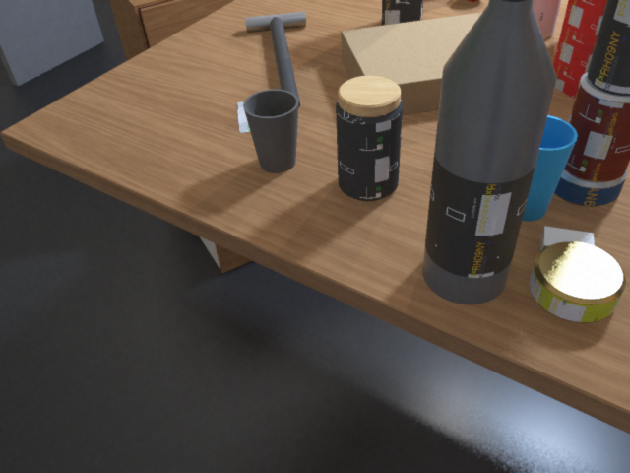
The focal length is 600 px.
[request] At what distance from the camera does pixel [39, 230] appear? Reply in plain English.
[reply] Pixel [39, 230] is at a depth of 203.3 centimeters.
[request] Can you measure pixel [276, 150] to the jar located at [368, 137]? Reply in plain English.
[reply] Measured in 3D, the distance from pixel [276, 150] to the jar located at [368, 137] is 14.2 centimeters.
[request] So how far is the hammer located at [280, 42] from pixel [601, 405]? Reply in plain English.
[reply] The actual distance between the hammer located at [280, 42] and pixel [601, 405] is close to 74.8 centimeters.
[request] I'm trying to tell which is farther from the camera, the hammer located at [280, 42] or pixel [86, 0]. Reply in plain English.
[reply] For the hammer located at [280, 42] versus pixel [86, 0], the deeper object is pixel [86, 0].
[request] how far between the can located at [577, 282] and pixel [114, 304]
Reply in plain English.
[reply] Measured in 3D, the distance from the can located at [577, 282] to pixel [114, 304] is 147.0 centimeters.
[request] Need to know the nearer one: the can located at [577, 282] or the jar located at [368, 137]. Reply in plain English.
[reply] Measured from the camera, the closer of the can located at [577, 282] and the jar located at [368, 137] is the can.
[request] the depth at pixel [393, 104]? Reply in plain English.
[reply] Looking through the camera, pixel [393, 104] is about 64.9 centimeters away.
